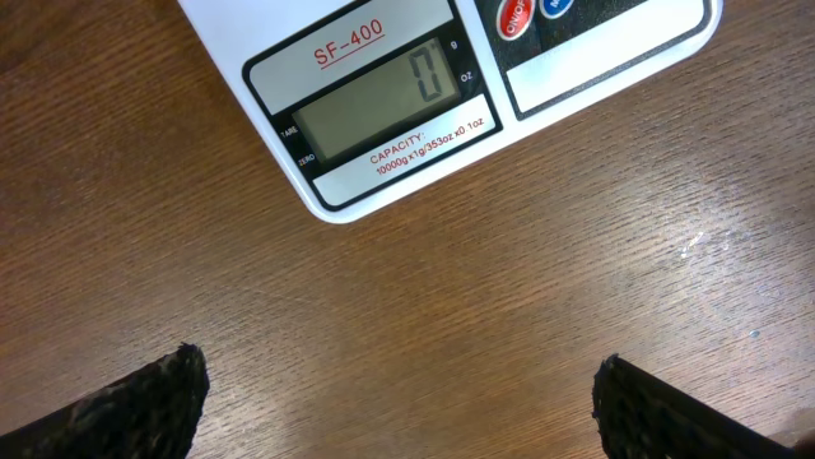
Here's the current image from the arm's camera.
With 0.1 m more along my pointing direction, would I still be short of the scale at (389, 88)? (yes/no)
no
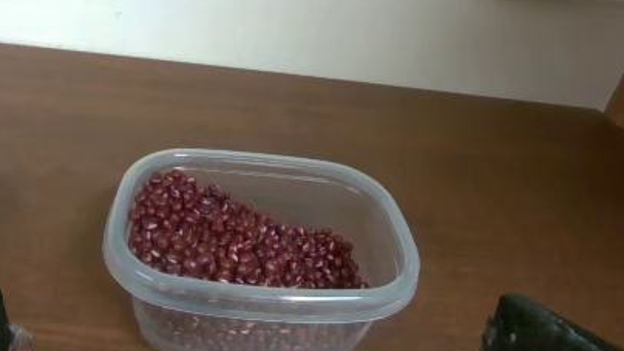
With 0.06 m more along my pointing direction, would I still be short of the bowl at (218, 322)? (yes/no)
yes
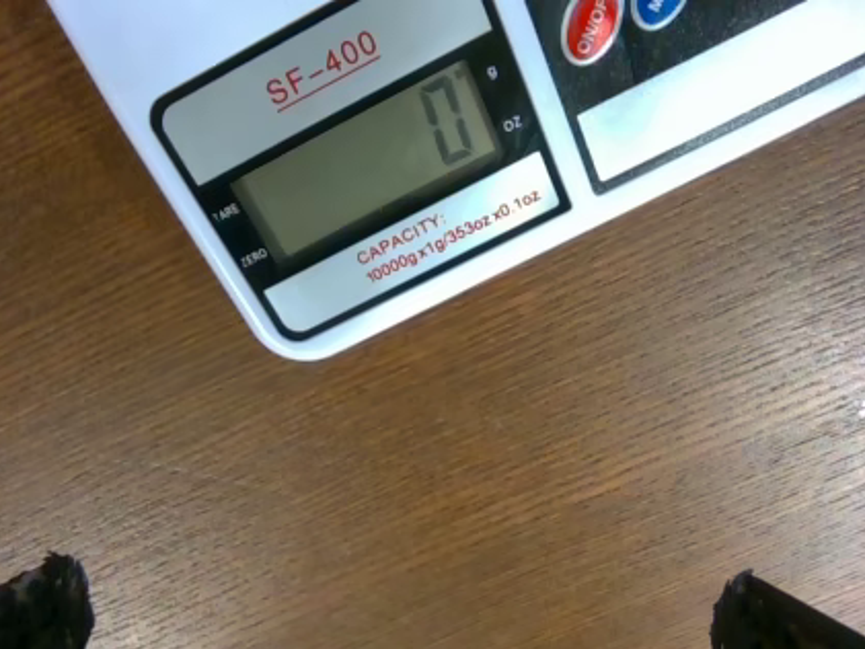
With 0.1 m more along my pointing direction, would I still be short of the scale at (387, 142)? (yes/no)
no
